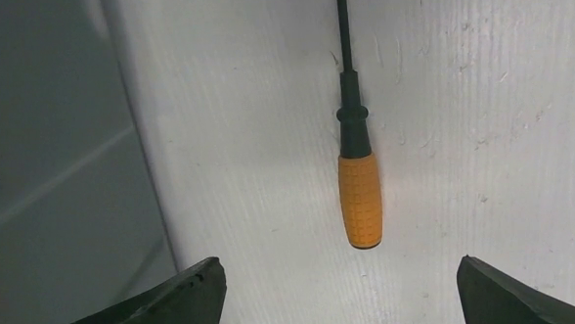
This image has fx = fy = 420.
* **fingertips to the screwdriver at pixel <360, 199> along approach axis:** 0.065 metres
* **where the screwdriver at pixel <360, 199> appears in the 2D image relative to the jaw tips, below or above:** above
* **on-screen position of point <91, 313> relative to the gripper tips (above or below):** below
